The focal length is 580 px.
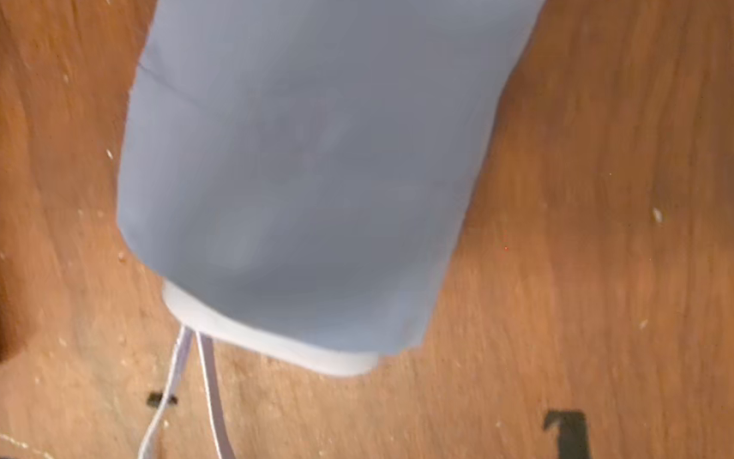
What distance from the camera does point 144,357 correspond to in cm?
15.7

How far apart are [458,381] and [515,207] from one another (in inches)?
1.79

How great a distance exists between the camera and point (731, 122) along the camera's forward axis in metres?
0.143

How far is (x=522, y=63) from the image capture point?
13.7cm

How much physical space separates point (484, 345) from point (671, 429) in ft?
0.167

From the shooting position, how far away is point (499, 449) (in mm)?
165

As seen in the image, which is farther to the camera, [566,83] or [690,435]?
[690,435]

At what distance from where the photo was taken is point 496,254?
0.150 meters

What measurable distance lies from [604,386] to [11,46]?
17.0 centimetres

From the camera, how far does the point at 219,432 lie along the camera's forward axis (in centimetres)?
16.2

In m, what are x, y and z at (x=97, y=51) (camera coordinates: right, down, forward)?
(-0.067, -0.041, 0.133)

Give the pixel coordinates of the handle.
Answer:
(267, 346)

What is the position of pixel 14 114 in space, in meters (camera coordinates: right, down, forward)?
(-0.092, -0.028, 0.137)

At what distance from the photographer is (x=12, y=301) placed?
152mm

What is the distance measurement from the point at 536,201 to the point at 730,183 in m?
0.044

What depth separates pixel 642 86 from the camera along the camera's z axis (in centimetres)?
14.0

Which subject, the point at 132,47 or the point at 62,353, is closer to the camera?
the point at 132,47
